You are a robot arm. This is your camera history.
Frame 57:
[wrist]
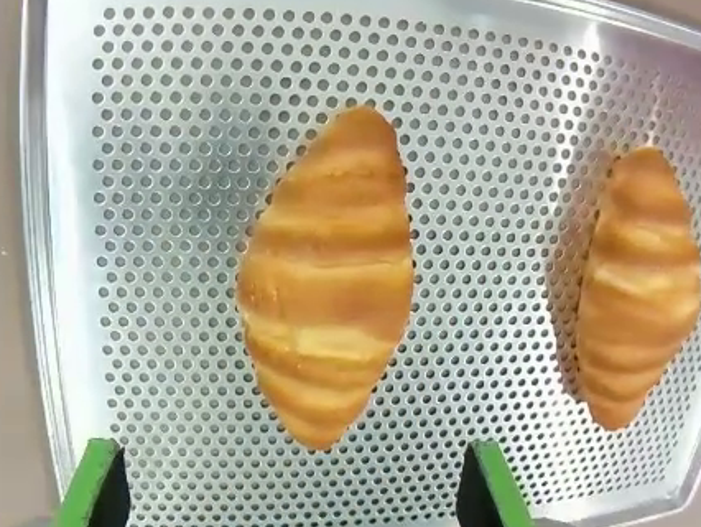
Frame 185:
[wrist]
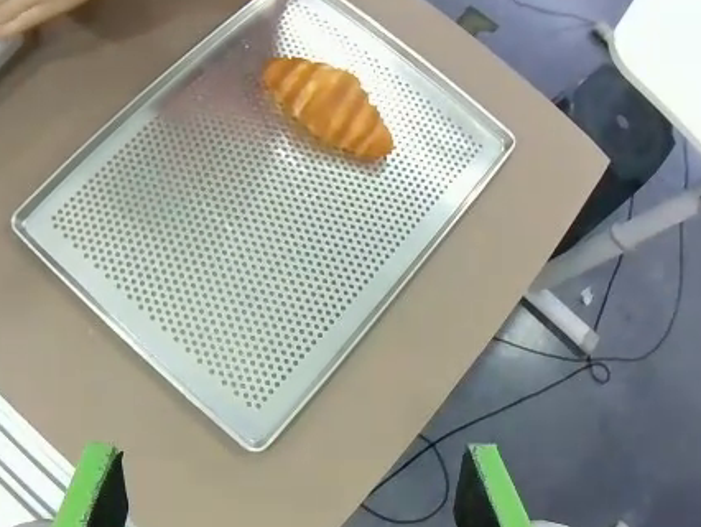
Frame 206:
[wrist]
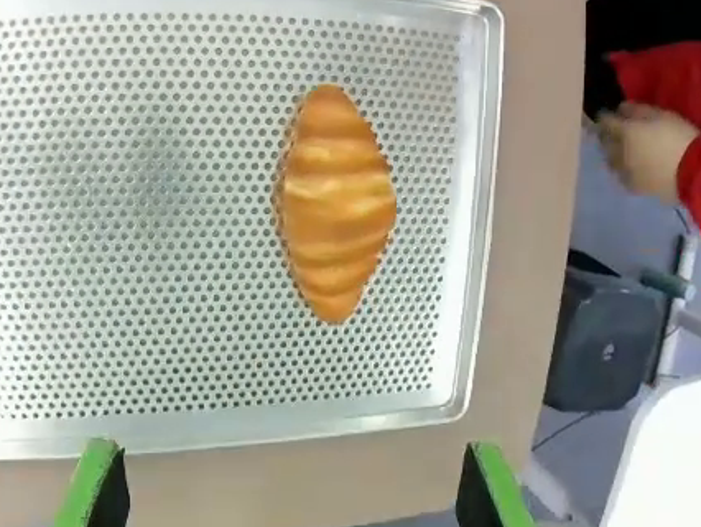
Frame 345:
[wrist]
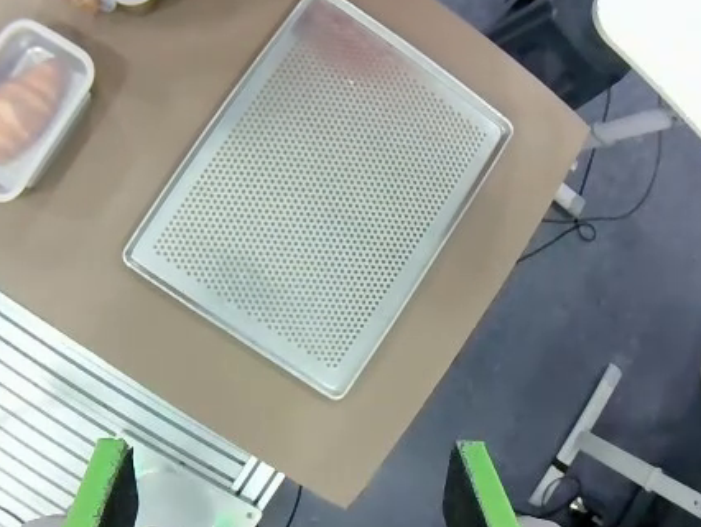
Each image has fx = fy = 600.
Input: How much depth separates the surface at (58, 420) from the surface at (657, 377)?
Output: approximately 1.089 m
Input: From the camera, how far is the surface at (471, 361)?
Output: approximately 1.711 m
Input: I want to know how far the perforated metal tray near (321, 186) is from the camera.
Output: approximately 0.690 m
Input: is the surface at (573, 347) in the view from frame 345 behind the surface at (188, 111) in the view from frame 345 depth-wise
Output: yes
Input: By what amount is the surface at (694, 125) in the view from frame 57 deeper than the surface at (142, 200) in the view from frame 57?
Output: approximately 0.046 m
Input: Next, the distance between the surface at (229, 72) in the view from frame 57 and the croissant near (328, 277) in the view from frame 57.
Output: approximately 0.093 m
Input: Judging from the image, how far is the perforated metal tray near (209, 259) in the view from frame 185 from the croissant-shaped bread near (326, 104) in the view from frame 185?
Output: approximately 0.175 m
